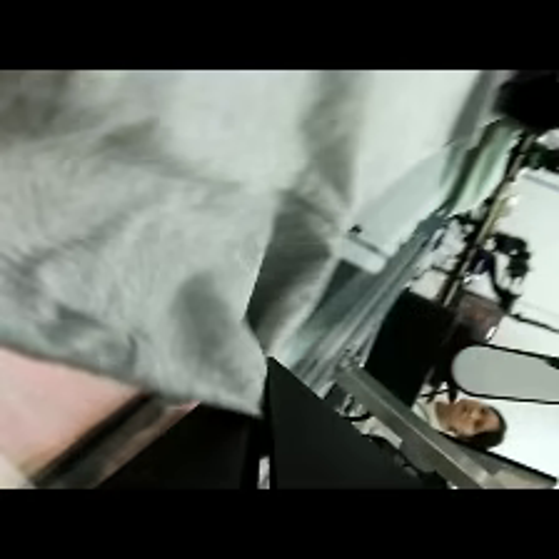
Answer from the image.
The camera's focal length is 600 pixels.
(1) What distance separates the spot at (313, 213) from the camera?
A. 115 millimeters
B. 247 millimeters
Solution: B
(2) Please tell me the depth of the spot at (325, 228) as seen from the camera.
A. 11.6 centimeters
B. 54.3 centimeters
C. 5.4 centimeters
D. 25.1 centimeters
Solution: D
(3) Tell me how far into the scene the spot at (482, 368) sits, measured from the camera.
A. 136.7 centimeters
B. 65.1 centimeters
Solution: B
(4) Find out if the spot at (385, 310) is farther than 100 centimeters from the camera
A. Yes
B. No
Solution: B
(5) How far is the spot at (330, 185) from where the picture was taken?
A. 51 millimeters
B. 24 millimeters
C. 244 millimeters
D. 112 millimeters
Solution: C
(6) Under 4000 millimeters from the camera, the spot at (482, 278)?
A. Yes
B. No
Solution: A
